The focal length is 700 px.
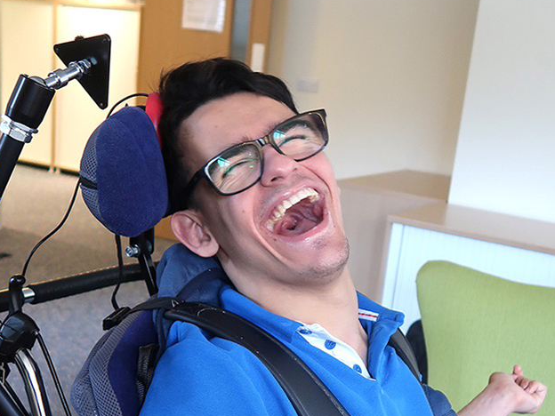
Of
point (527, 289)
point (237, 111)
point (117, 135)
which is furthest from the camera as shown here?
point (527, 289)

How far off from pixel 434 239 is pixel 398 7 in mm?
2570

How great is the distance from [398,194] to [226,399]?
2252 millimetres

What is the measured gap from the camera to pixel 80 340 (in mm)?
3186

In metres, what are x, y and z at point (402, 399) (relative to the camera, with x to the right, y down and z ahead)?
(0.21, 0.32, 1.14)

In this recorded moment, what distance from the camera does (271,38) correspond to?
203 inches

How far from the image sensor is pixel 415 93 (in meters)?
4.68

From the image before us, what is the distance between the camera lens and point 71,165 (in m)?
7.82

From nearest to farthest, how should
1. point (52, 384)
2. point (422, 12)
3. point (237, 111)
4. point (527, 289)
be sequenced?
point (237, 111)
point (527, 289)
point (52, 384)
point (422, 12)

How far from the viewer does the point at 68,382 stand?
9.22 ft

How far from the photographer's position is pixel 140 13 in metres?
7.01

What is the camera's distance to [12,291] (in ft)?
3.53

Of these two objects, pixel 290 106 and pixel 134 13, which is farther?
pixel 134 13

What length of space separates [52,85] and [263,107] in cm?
36

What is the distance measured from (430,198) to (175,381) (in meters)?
2.32

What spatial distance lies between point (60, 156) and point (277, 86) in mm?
7025

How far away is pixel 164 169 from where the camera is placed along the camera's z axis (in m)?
1.10

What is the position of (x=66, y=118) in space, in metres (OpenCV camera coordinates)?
(-2.33, -0.98, 7.69)

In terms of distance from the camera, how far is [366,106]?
488 centimetres

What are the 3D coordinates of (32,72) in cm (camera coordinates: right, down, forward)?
(-284, -157, 811)

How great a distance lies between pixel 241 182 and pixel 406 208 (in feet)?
6.53

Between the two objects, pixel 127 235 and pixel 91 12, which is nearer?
pixel 127 235

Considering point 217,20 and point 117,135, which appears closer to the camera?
point 117,135
